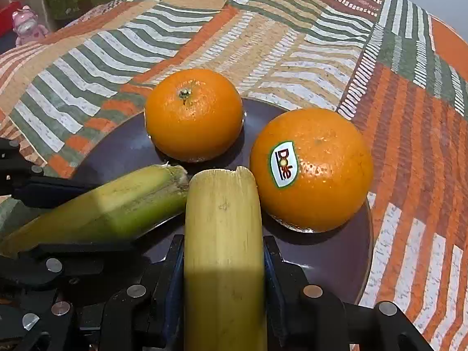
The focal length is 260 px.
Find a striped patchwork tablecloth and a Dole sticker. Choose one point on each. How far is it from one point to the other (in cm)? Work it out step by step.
Striped patchwork tablecloth: pixel (413, 156), depth ≈ 16.6 cm
Dole sticker: pixel (284, 165), depth ≈ 11.1 cm
Difference across the image ≈ 13.3 cm
Depth difference = 16.6 - 11.1 = 5.5 cm
Total distance = sqrt(difference across the image^2 + depth difference^2) = sqrt(13.3^2 + 5.5^2) = 14.4 cm
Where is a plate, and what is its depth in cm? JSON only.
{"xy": [331, 263], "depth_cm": 12.7}
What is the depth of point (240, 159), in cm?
17.0
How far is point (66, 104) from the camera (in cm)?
23.1
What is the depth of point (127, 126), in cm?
18.0
